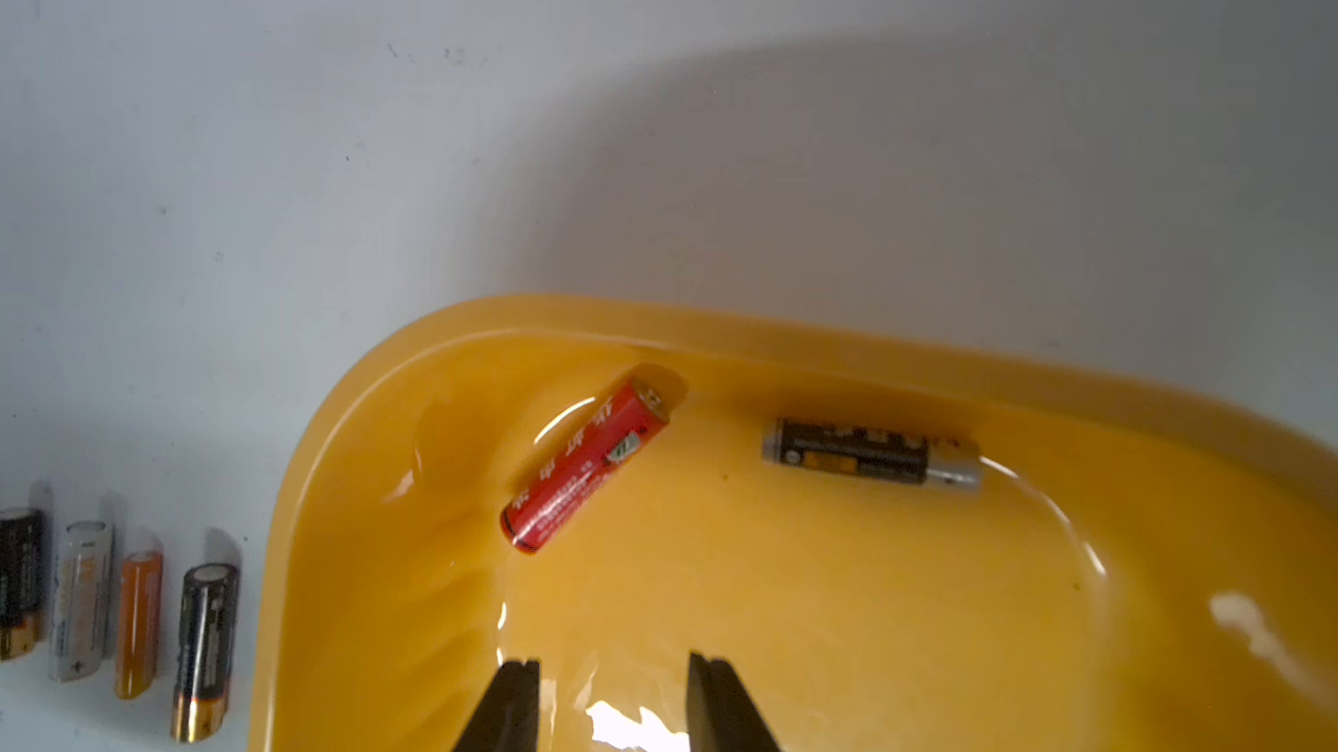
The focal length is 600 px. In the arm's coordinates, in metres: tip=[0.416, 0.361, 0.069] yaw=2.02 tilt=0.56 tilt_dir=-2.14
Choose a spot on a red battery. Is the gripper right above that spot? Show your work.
Red battery: pixel (625, 420)
Going straight down, the gripper lands at: (669, 581)
Offset right in the image: about -0.009 m
Offset up in the image: about 0.037 m
Image right, in the arm's axes = (cos(yaw), sin(yaw)) = (cos(2.02), sin(2.02)) = (-0.434, 0.901)
Image up, in the arm's axes = (-sin(yaw), cos(yaw)) = (-0.901, -0.434)
Move = offset right * image right + offset up * image up = -0.009 * (-0.434, 0.901) + 0.037 * (-0.901, -0.434) = (-0.029, -0.024) m
Goal = tip + move = (0.416, 0.361) + (-0.029, -0.024) = (0.387, 0.337) m
Length of the move = sqrt((-0.029)^2 + (-0.024)^2) = 0.038 m
Lined up (within 0.02 m)? 0.038 >= 0.02, so no
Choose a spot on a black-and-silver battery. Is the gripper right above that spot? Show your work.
Black-and-silver battery: pixel (813, 446)
Going straight down, the gripper lands at: (669, 581)
Offset right in the image: about 0.032 m
Offset up in the image: about 0.032 m
Image right, in the arm's axes = (cos(yaw), sin(yaw)) = (cos(2.02), sin(2.02)) = (-0.434, 0.901)
Image up, in the arm's axes = (-sin(yaw), cos(yaw)) = (-0.901, -0.434)
Move = offset right * image right + offset up * image up = 0.032 * (-0.434, 0.901) + 0.032 * (-0.901, -0.434) = (-0.043, 0.015) m
Goal = tip + move = (0.416, 0.361) + (-0.043, 0.015) = (0.373, 0.376) m
Length of the move = sqrt((-0.043)^2 + 0.015^2) = 0.046 m
Lined up (within 0.02 m)? 0.046 >= 0.02, so no
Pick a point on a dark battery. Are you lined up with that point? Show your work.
Dark battery: pixel (212, 582)
Going straight down, the gripper lands at: (669, 581)
Offset right in the image: about -0.138 m
Offset up in the image: about -0.015 m
Image right, in the arm's axes = (cos(yaw), sin(yaw)) = (cos(2.02), sin(2.02)) = (-0.434, 0.901)
Image up, in the arm's axes = (-sin(yaw), cos(yaw)) = (-0.901, -0.434)
Move = offset right * image right + offset up * image up = -0.138 * (-0.434, 0.901) + (-0.015) * (-0.901, -0.434) = (0.073, -0.118) m
Goal = tip + move = (0.416, 0.361) + (0.073, -0.118) = (0.489, 0.243) m
Length of the move = sqrt(0.073^2 + (-0.118)^2) = 0.139 m
Lined up (within 0.02 m)? 0.139 >= 0.02, so no
